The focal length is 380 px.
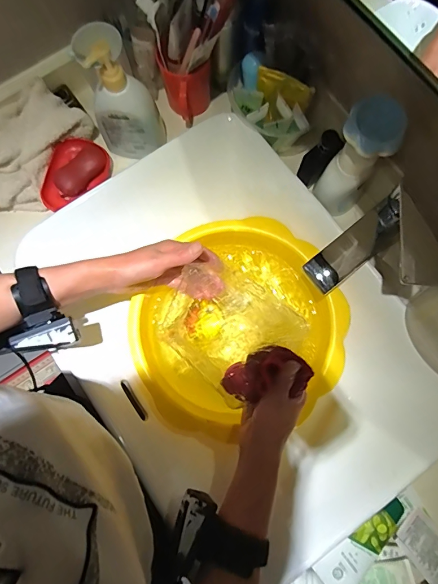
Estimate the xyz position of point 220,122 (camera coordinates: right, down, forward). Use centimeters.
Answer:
(0.3, -24.5, 54.4)

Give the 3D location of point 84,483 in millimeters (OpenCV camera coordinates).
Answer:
(-102, 145, 285)

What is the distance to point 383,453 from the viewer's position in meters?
0.473

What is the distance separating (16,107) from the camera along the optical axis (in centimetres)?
59.2

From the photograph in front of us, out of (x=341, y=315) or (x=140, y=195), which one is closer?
(x=341, y=315)

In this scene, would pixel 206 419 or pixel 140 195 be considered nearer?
pixel 206 419

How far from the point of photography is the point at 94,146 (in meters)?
0.594

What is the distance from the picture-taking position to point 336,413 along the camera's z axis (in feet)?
1.752

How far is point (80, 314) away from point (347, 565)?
46.5 cm

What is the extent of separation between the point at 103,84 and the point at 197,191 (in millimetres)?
195

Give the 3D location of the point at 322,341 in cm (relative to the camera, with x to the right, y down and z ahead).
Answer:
(13.8, 6.6, 50.2)

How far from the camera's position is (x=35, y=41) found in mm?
564

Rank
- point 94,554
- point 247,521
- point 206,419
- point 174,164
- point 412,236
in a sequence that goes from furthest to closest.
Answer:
point 174,164 > point 206,419 > point 412,236 > point 247,521 > point 94,554

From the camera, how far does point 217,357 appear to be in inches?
22.09

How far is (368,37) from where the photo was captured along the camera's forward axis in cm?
49.2

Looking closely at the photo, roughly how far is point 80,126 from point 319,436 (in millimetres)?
584

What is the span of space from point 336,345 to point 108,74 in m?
0.455

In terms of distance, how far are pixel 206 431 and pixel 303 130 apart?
450mm

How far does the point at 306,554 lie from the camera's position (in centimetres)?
43.6

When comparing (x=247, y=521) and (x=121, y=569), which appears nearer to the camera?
(x=121, y=569)

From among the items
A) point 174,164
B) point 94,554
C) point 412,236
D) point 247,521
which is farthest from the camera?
point 174,164

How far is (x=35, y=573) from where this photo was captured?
0.224m

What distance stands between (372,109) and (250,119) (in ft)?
0.613
